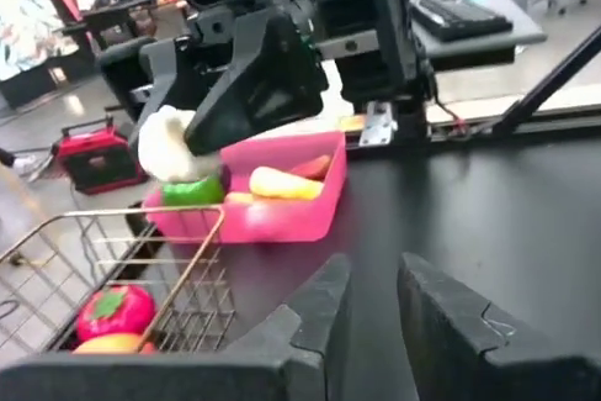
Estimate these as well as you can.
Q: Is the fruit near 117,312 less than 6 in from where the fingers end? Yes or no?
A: No.
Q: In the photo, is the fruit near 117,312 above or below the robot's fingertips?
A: Below.
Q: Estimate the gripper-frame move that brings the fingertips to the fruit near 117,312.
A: Left 8.7 in, down 6.9 in, forward 8.7 in.
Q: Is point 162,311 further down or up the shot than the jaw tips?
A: Down.
